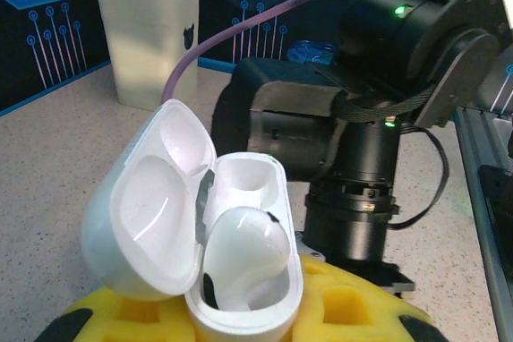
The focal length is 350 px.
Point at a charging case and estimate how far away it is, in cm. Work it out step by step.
Position in the image: (153, 210)
Edges: (111, 170), (299, 304)
Span in the image = √((299 − 111)² + (304 − 170)²) = 231 px
Physical span ≈ 3.9 cm
Distance = focal length × physical span ÷ span in the image = 350 × 3.9 ÷ 231 = 5.9 cm
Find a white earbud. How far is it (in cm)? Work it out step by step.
Position in the image: (246, 252)
Edges: (205, 248), (279, 272)
Span in the image = √((279 − 205)² + (272 − 248)²) = 78 px
Physical span ≈ 1.4 cm
Distance = focal length × physical span ÷ span in the image = 350 × 1.4 ÷ 78 = 6.3 cm
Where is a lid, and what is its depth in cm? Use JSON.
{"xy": [171, 157], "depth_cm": 7.9}
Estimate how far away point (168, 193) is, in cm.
6.8
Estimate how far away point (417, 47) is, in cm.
17.3
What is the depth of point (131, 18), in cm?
51.2
